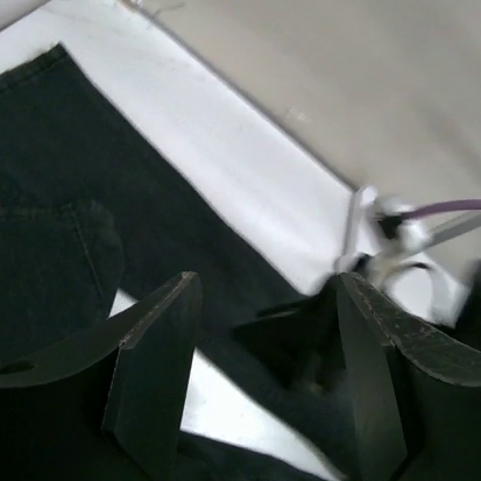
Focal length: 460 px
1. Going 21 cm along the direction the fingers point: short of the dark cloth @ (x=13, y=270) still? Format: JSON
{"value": false}
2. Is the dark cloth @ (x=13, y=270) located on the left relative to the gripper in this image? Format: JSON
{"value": true}
